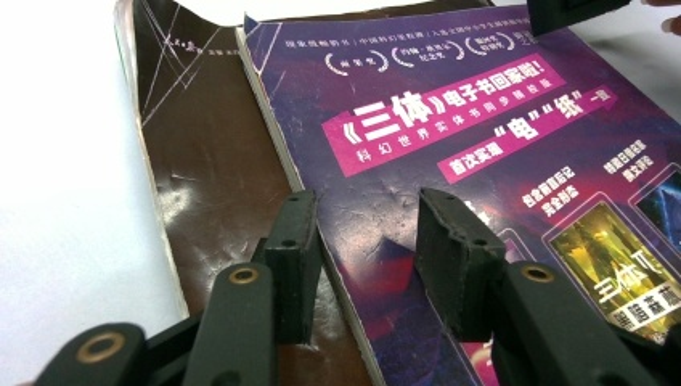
Please tell me the depth of the purple cover near 482,137 as seen from the camera. Round it.
The camera is 6 in from the purple cover near 482,137.
What's the depth of the surface at 424,343 in this frame? Round it.
It's about 4 in away.
How far is the surface at 357,84 from where the picture was taken? Round it.
Depth: 6 in.
